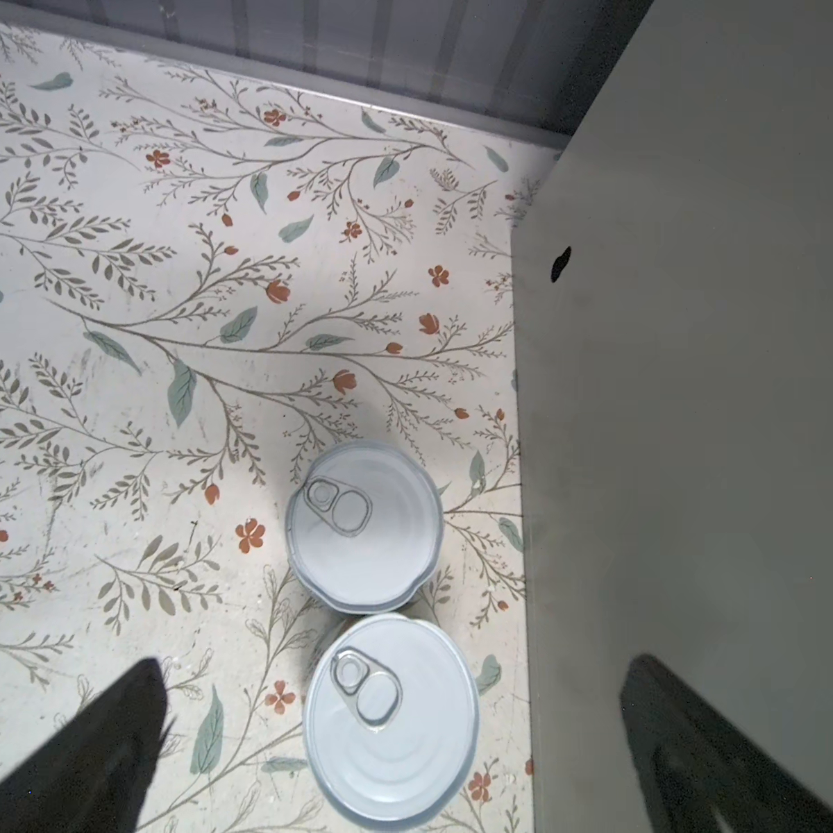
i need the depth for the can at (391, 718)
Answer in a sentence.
I'd say 0.194 m.

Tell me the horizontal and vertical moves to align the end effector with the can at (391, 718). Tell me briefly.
Just 0.000 m to the right and 0.104 m down.

